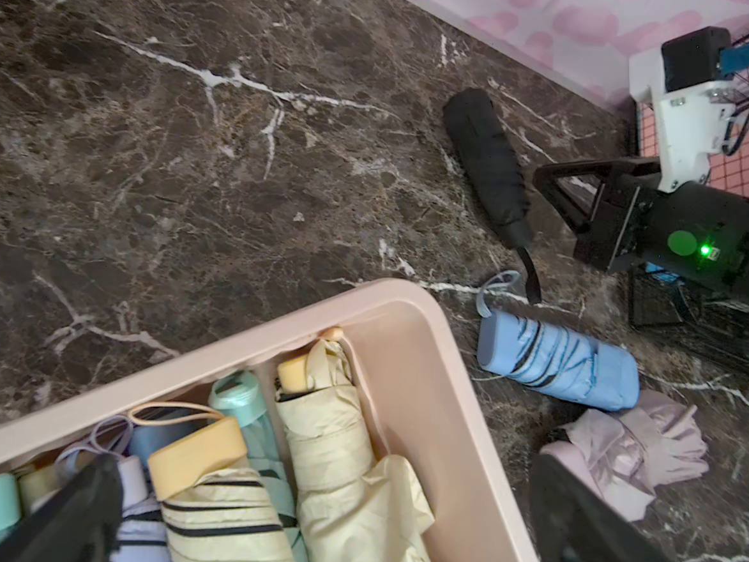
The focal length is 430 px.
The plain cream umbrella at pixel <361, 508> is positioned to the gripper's right.
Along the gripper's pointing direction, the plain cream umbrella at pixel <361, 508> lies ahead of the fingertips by 108 mm.
